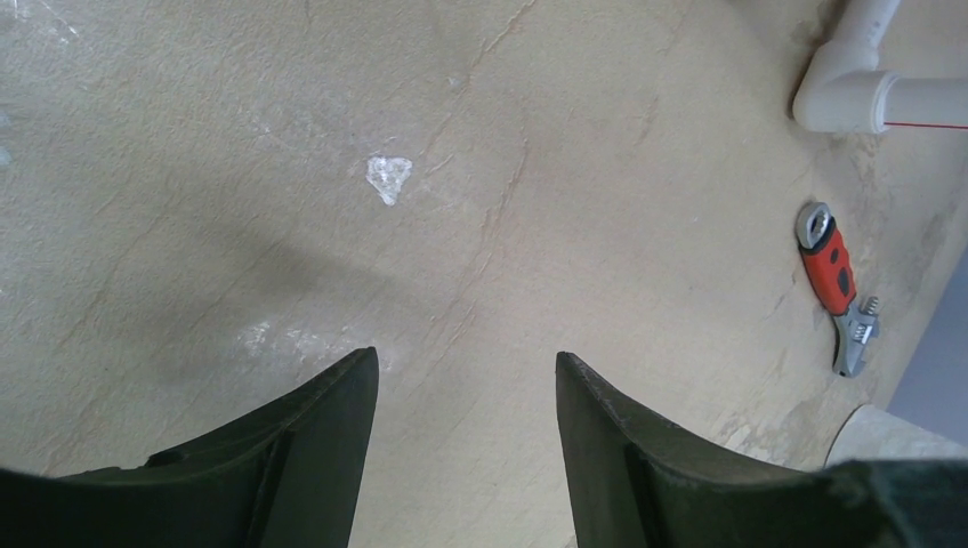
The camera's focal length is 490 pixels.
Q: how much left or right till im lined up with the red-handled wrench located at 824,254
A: Looks like 0.259 m to the right.
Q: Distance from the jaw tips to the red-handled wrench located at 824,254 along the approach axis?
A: 0.178 m ahead.
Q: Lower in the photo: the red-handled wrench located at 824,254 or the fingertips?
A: In the photo, the fingertips appear lower than the red-handled wrench located at 824,254.
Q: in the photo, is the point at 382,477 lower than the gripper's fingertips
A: Yes.
